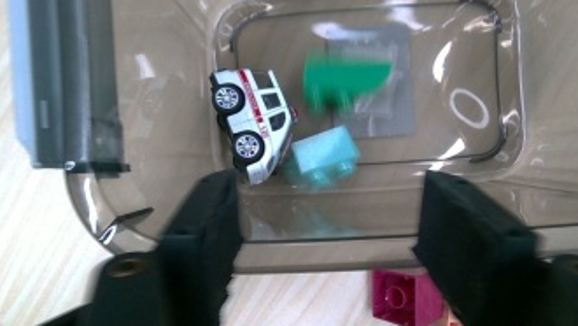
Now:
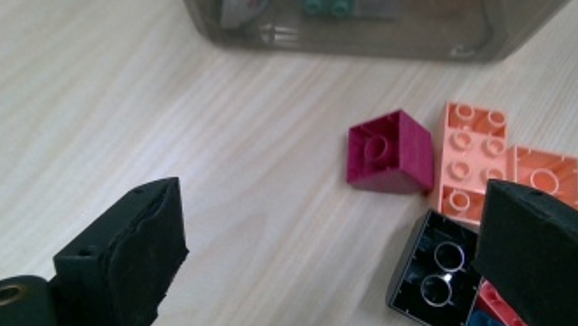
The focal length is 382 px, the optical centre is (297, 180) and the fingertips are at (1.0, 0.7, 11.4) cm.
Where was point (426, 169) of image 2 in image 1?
[437, 310]
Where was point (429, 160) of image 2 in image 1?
[440, 305]
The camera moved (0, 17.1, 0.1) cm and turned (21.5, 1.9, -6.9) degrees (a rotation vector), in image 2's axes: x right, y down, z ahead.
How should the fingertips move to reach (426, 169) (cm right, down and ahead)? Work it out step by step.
In image 1: (437, 310)
Lens distortion: small
Corrected for the turn = (437, 310) rotated by (-21.5, -1.9, 6.9) degrees = (425, 522)
Shift in y = 522 − 169 = 353 px
Pixels from centre = 522 − 180 = 342 px
Depth = (focal length × move down − pixels from centre × move ahead) / shift = (382 × 17.1 − 342 × 0.1) / 353 = (6532.2 − 34.2) / 353 = 6498 / 353 = 18.4 cm
Right of the camera = (x − centre x) × depth / focal length = (426 − 297) × 18.4 / 382 = 6.2 cm
Down from the camera = (y − centre y) × depth / focal length = (169 − 180) × 18.4 / 382 = -0.5 cm
Offset = (right, down, depth) − fingertips = (6.2, -0.5, 18.4) − (1.0, 0.7, 11.4) = (5.2, -1.2, 7.0) cm
Between the fingers? no
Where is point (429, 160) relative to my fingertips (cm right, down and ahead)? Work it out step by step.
In image 1: (440, 305)
Lens distortion: small
Corrected for the turn = (440, 305) rotated by (-21.5, -1.9, 6.9) degrees = (429, 514)
Shift in y = 514 − 160 = 354 px
Pixels from centre = 514 − 180 = 334 px
Depth = (focal length × move down − pixels from centre × move ahead) / shift = (382 × 17.1 − 334 × 0.1) / 354 = (6532.2 − 33.4) / 354 = 6498.8 / 354 = 18.4 cm
Right of the camera = (x − centre x) × depth / focal length = (429 − 297) × 18.4 / 382 = 6.4 cm
Down from the camera = (y − centre y) × depth / focal length = (160 − 180) × 18.4 / 382 = -1.0 cm
Offset = (right, down, depth) − fingertips = (6.4, -1.0, 18.4) − (1.0, 0.7, 11.4) = (5.4, -1.7, 7.0) cm
Between the fingers? no
